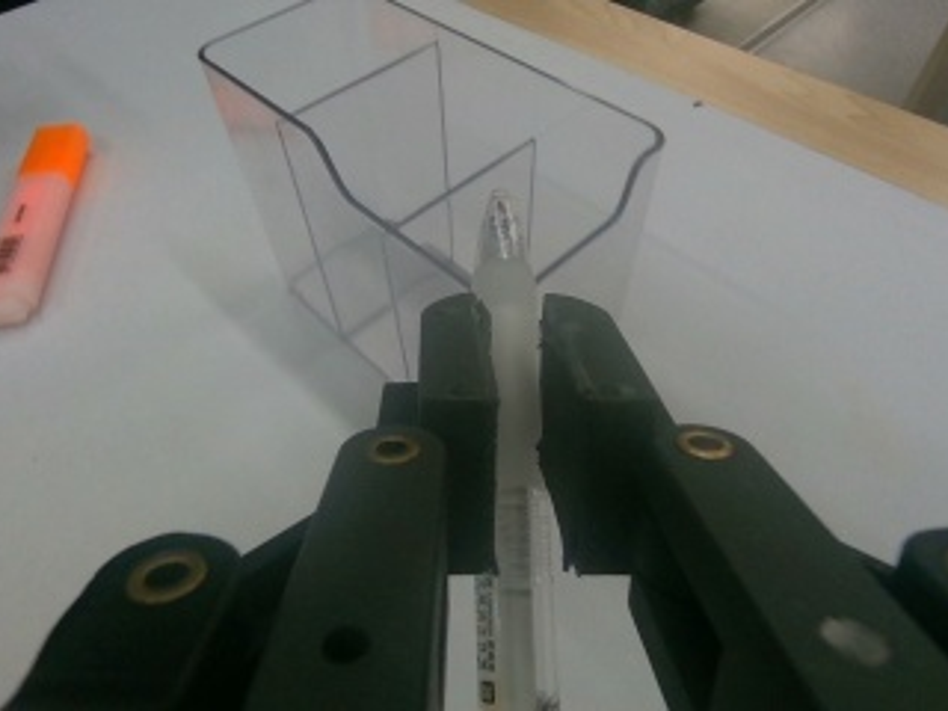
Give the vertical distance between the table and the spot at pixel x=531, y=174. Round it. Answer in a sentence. The spot at pixel x=531, y=174 is 7 cm above the table.
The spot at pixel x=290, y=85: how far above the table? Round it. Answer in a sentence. Relative to the table, the height of the spot at pixel x=290, y=85 is 8 cm.
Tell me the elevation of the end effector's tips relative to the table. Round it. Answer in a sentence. To bring its tips level with the table, the hand must descend 10 cm.
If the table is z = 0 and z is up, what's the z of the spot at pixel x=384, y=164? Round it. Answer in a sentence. Relative to the table, the height of the spot at pixel x=384, y=164 is 5 cm.
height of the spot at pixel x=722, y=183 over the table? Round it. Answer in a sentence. Relative to the table, the height of the spot at pixel x=722, y=183 is 0 cm.
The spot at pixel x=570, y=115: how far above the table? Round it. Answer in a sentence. Relative to the table, the height of the spot at pixel x=570, y=115 is 9 cm.
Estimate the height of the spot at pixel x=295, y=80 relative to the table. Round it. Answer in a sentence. The spot at pixel x=295, y=80 is 8 cm above the table.
